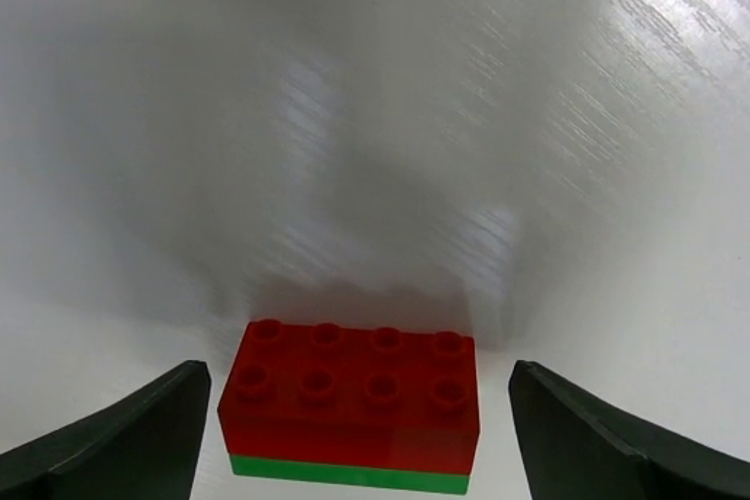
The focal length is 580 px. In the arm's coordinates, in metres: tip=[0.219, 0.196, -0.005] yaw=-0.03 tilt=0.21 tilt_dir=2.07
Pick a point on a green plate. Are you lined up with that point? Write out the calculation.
Green plate: pixel (351, 477)
Where the gripper would land: (358, 368)
Gap right in the picture ≈ 0.001 m
Gap up in the picture ≈ -0.020 m
Picture right, in the arm's axes = (cos(yaw), sin(yaw)) = (cos(-0.03), sin(-0.03)) = (1.000, -0.030)
Picture up, in the arm's axes = (-sin(yaw), cos(yaw)) = (0.030, 1.000)
Move = gap right × picture right + gap up × picture up = 0.001 × (1.000, -0.030) + (-0.020) × (0.030, 1.000) = (0.000, -0.020) m
New position = tip + move = (0.219, 0.196) + (0.000, -0.020) = (0.219, 0.176) m
Distance to move = √(0.000² + (-0.020)²) = 0.02000 m
Lined up (within 0.02 m)? 0.02000 ≥ 0.02, so no
